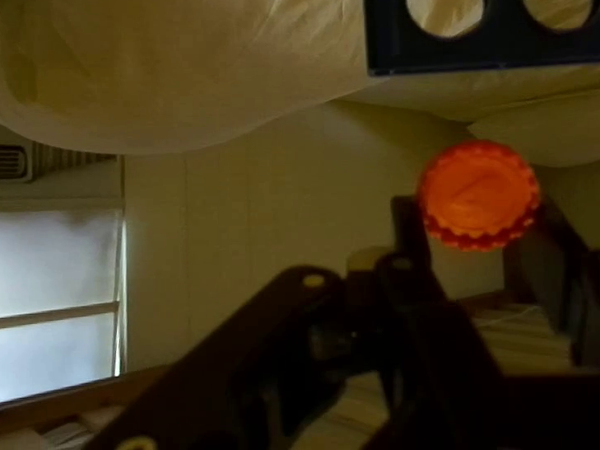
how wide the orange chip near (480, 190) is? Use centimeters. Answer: Somewhere near 3.2 centimeters.
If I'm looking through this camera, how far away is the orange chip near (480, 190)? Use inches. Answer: About 6.3 inches.
